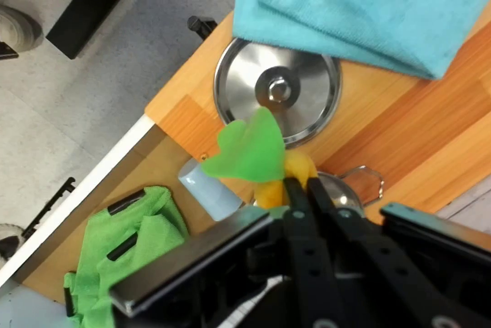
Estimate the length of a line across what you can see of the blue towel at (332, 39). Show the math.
Actual size ≈ 15.2 cm
Edge pixels: (245, 39), (464, 39)
Apparent size = 464 - 245 = 219 px
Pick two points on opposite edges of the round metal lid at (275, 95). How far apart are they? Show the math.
Actual size ≈ 9.8 cm
Edge pixels: (214, 83), (336, 107)
Apparent size = √((336 - 214)² + (107 - 83)²) = 124 px
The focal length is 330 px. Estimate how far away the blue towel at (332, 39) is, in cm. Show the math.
Distance = focal length × actual size / apparent size = 330 × 15.2 / 219 = 22.9 cm
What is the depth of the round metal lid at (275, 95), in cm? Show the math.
Distance = focal length × actual size / apparent size = 330 × 9.8 / 124 = 26.1 cm
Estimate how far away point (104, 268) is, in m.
0.406
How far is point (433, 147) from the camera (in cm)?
27.8
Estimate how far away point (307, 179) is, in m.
0.168
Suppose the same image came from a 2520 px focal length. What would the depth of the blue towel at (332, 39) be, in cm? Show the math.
Distance = focal length × actual size / apparent size = 2520 × 15.2 / 219 = 174.9 cm
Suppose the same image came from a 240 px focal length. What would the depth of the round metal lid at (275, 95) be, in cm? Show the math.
Distance = focal length × actual size / apparent size = 240 × 9.8 / 124 = 19.0 cm
